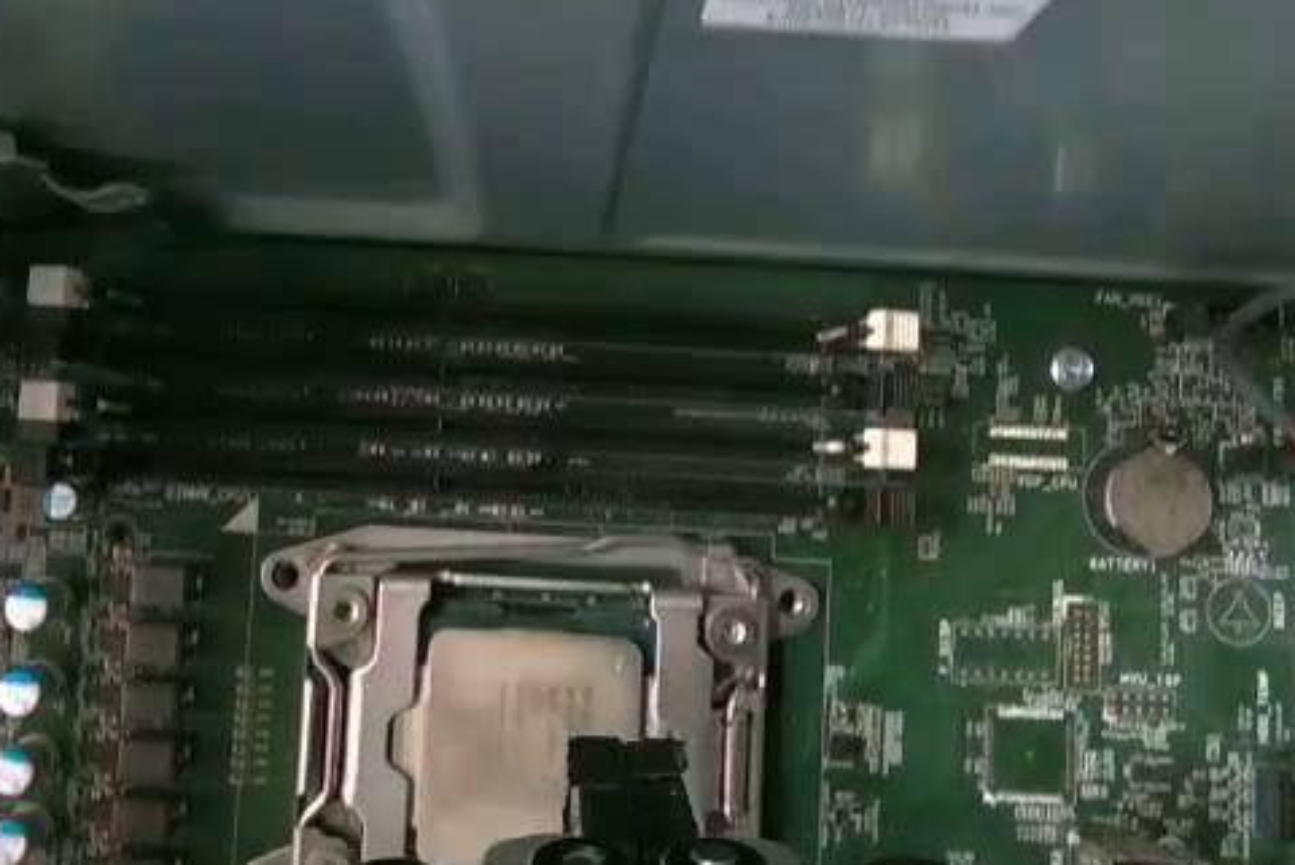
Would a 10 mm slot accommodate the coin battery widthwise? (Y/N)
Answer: N
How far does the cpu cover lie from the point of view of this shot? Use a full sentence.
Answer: From the lens, the cpu cover is about 191 mm away.
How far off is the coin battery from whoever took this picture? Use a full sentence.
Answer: Relative to the camera, the coin battery sits at a depth of 194 mm.
